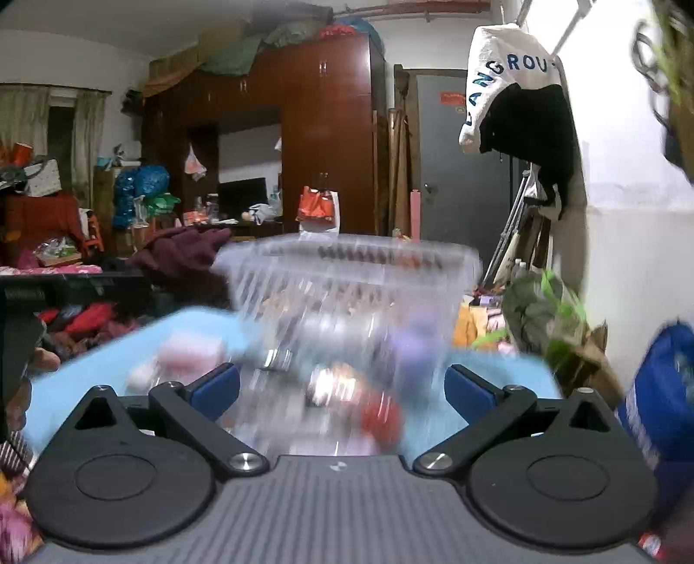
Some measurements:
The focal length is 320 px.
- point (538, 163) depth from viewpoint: 0.98 m.
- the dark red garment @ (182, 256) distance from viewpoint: 1.01 m.
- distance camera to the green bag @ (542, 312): 0.85 m.
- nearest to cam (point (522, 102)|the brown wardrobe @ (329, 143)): Point (522, 102).
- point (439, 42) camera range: 2.26 m.
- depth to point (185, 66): 2.52 m.
